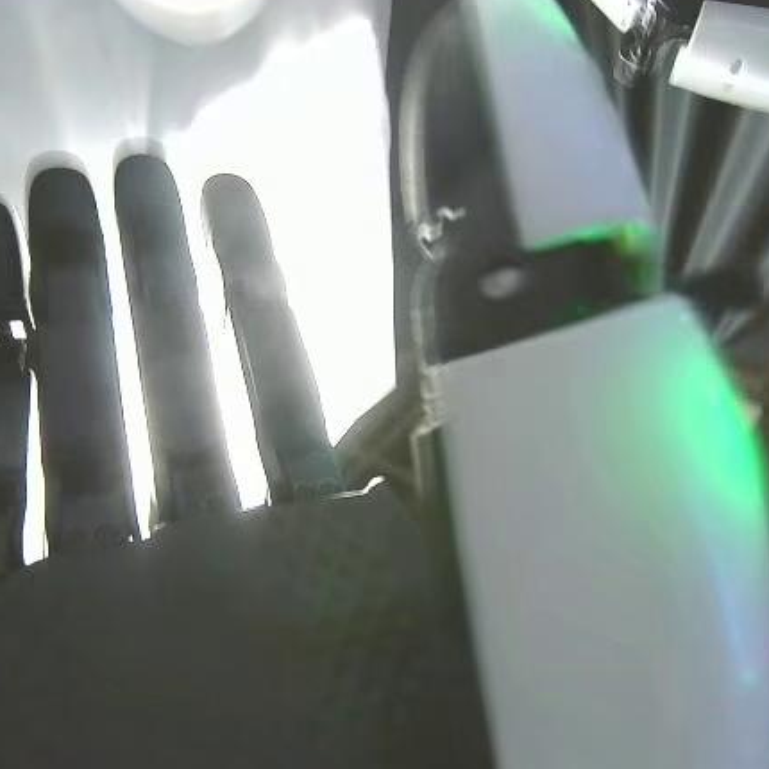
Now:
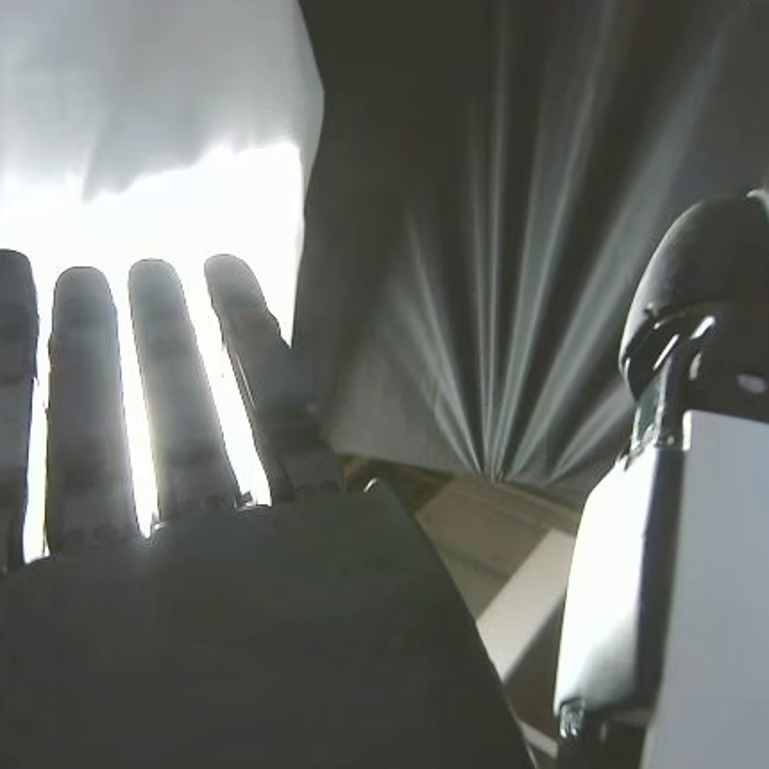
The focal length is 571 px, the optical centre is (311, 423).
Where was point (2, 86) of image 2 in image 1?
[41, 47]
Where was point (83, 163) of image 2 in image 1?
[140, 104]
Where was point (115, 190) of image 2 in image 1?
[180, 126]
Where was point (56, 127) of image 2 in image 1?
[105, 75]
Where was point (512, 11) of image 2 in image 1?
out of view
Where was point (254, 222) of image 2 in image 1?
[334, 119]
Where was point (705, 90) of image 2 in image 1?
out of view
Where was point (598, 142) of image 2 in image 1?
out of view
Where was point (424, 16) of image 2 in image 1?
out of view
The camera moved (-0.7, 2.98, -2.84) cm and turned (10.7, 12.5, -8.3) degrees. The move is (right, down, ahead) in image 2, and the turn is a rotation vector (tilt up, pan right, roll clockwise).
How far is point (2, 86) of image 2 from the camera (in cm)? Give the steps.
Same point in image 1: (41, 47)
Lens distortion: too large to triangulate
Depth by eye ≈ 41.5 cm
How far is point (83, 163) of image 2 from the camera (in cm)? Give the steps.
Same point in image 1: (140, 104)
Lens distortion: too large to triangulate
Depth by eye ≈ 50.4 cm
